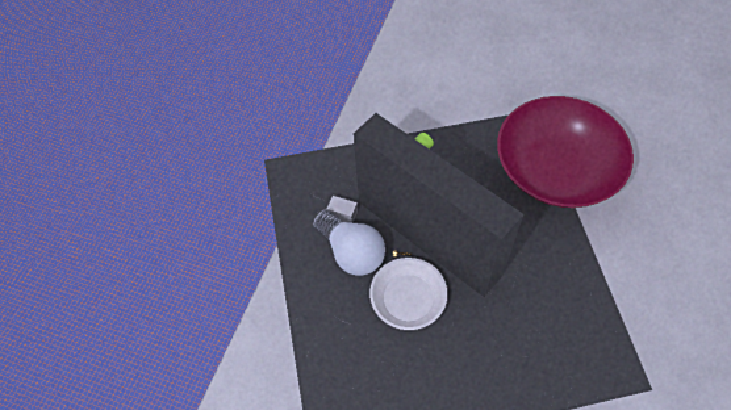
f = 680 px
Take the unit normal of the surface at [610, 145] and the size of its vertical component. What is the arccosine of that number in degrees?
50
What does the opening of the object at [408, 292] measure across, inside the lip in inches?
3
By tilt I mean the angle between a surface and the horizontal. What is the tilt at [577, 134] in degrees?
34
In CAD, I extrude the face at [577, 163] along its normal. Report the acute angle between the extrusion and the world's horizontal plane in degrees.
90
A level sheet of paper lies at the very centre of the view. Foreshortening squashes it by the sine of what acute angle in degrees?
60
